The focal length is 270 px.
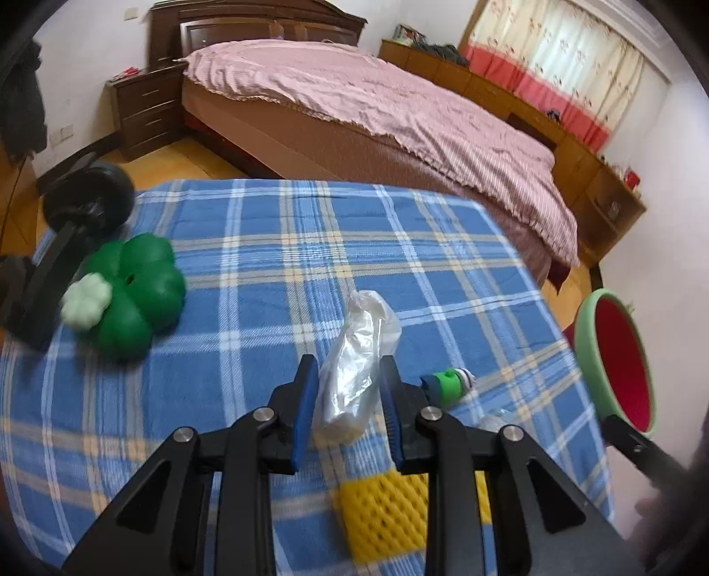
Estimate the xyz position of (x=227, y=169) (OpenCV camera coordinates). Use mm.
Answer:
(-604, -607, 1133)

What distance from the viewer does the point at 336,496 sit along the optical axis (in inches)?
4.63

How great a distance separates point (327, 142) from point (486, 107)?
2471 mm

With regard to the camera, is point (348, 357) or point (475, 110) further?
point (475, 110)

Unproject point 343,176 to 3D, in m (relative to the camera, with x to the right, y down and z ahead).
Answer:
(-0.026, -0.365, 0.794)

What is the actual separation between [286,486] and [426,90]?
1.87 m

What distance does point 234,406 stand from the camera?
0.438 ft

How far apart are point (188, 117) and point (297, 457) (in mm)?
1733

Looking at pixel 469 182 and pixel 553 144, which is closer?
pixel 469 182

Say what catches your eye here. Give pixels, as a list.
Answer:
- yellow foam net (389,519)
- bin (621,354)
- crumpled clear plastic bag (355,376)

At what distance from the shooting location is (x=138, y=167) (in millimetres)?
1024

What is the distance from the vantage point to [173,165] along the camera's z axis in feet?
3.55

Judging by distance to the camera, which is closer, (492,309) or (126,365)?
(126,365)

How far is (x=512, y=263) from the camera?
0.28m

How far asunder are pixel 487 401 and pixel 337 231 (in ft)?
0.61

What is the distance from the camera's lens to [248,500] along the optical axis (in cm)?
4.4

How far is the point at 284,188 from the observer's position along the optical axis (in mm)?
253

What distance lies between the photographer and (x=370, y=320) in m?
0.13
